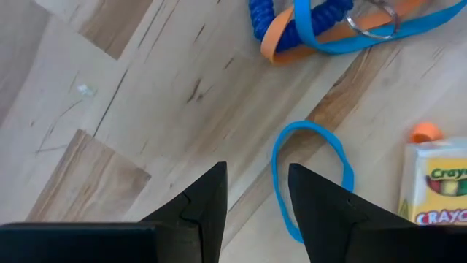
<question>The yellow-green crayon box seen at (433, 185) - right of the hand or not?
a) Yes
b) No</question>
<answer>a) Yes</answer>
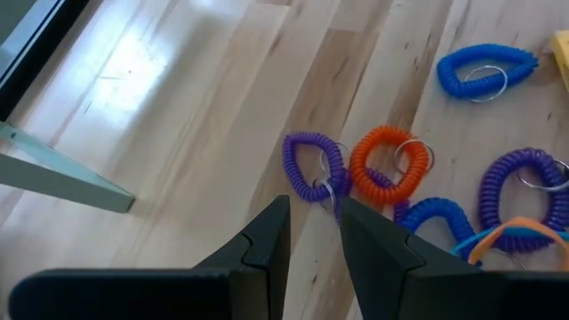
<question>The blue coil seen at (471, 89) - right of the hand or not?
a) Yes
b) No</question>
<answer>a) Yes</answer>
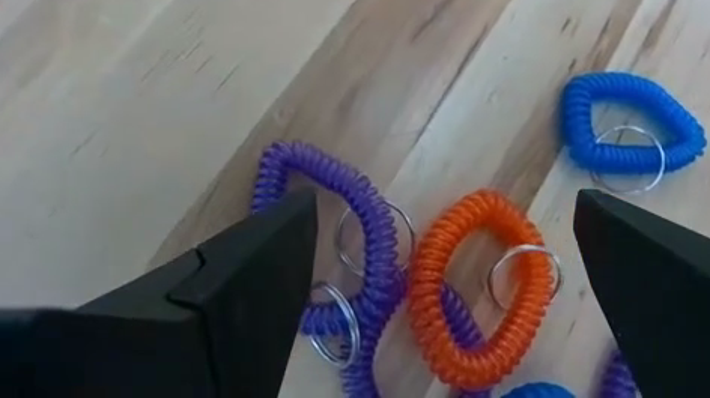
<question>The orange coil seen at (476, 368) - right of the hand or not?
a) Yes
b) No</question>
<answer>a) Yes</answer>
